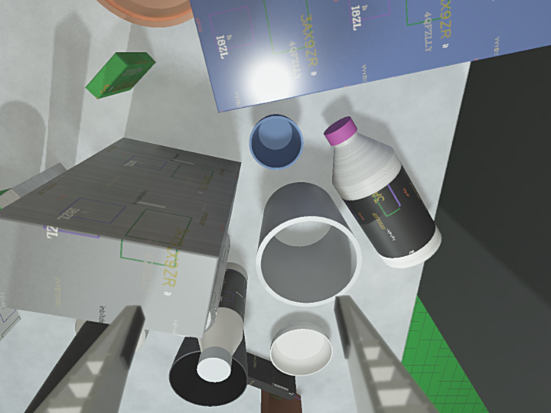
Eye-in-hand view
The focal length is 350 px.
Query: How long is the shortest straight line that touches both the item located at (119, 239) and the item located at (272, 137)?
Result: 2.4 centimetres
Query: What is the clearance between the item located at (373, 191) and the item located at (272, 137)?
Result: 2.2 centimetres
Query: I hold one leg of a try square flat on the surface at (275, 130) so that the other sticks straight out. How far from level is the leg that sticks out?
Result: 90 degrees
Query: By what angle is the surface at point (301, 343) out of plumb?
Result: 90 degrees
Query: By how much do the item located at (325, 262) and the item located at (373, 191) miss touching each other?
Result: 0.9 centimetres
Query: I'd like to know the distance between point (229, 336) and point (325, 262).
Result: 12.5 centimetres
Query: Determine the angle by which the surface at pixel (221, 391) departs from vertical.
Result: 6 degrees
